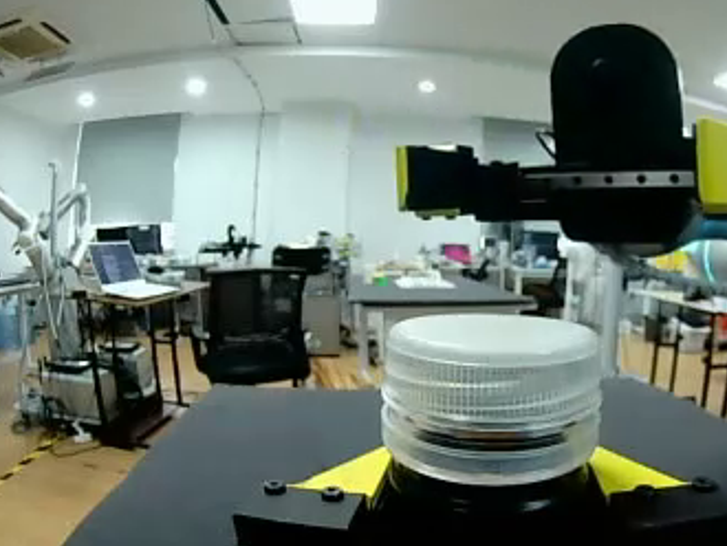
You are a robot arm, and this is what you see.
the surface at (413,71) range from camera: 299.3 centimeters
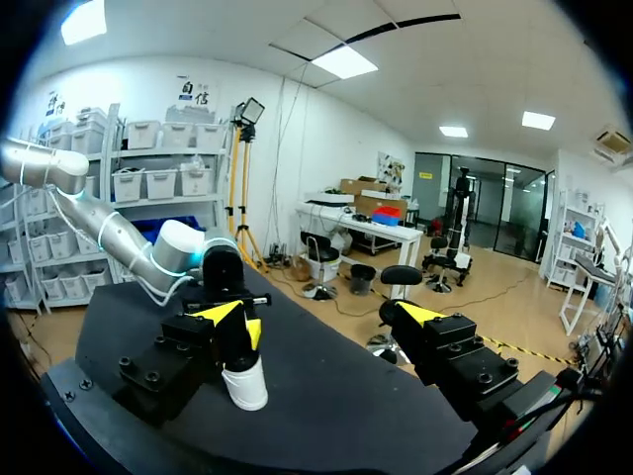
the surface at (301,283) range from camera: 216.1 centimeters
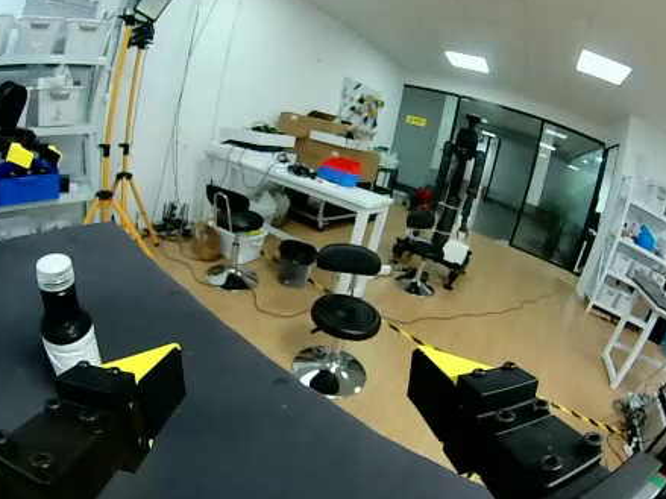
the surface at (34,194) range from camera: 104.9 centimeters
